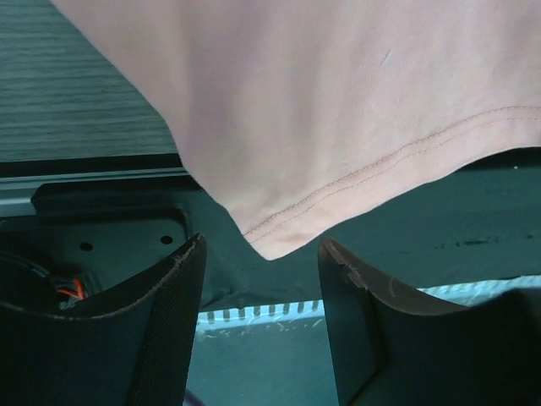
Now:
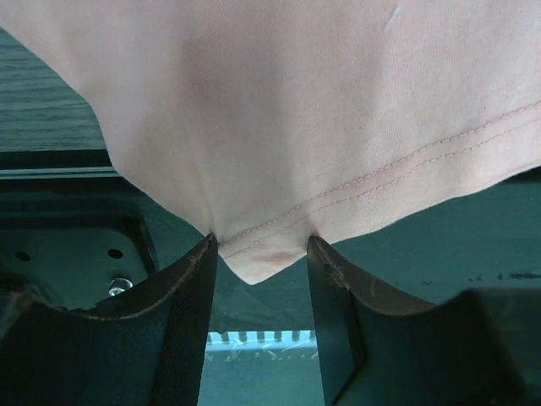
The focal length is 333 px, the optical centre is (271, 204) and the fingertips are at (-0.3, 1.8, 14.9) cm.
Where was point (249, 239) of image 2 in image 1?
[273, 223]
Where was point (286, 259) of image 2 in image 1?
[301, 239]
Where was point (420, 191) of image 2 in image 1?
[401, 179]
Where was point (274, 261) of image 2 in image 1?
[291, 241]
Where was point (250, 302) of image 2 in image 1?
[268, 277]
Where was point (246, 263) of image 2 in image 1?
[269, 244]
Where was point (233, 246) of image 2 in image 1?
[260, 231]
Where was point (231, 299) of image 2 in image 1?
[252, 276]
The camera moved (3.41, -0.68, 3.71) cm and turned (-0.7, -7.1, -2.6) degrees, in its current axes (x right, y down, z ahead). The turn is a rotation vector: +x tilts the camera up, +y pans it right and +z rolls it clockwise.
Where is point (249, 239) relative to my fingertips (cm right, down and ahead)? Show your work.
In image 1: (273, 223)
Lens distortion: small
Without the rotation = (273, 223) rotated by (0.7, 7.1, 2.6) degrees = (314, 220)
Disparity in x = 314 - 249 = 65 px
Pixels from centre = 314 - 271 = 43 px
Depth = (focal length · move right - pixels from centre · move ahead) / disparity = (333 · 3.41 - 43 · 3.71) / 65 = (1135.53 - 159.53) / 65 = 976 / 65 = 15.0 cm
Right of the camera = (x - centre x) · depth / focal length = (249 - 271) · 15.0 / 333 = -1.0 cm
Down from the camera = (y - centre y) · depth / focal length = (239 - 204) · 15.0 / 333 = 1.6 cm
Offset = (right, down, depth) - fingertips = (-1.0, 1.6, 15.0) - (-0.3, 1.8, 14.9) = (-0.7, -0.2, 0.1) cm
If I closed now, would that point be between the fingertips? yes
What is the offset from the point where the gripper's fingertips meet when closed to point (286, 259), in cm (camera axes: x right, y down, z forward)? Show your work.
In image 1: (301, 239)
Lens distortion: small
Without the rotation = (301, 239) rotated by (0.7, 7.1, 2.6) degrees = (342, 238)
Disparity in x = 342 - 286 = 56 px
Pixels from centre = 342 - 271 = 71 px
Depth = (focal length · move right - pixels from centre · move ahead) / disparity = (333 · 3.41 - 71 · 3.71) / 56 = (1135.53 - 263.41) / 56 = 872.12 / 56 = 15.6 cm
Right of the camera = (x - centre x) · depth / focal length = (286 - 271) · 15.6 / 333 = 0.7 cm
Down from the camera = (y - centre y) · depth / focal length = (259 - 204) · 15.6 / 333 = 2.6 cm
Offset = (right, down, depth) - fingertips = (0.7, 2.6, 15.6) - (-0.3, 1.8, 14.9) = (1.0, 0.8, 0.7) cm
If I closed now, would that point be between the fingertips? maybe
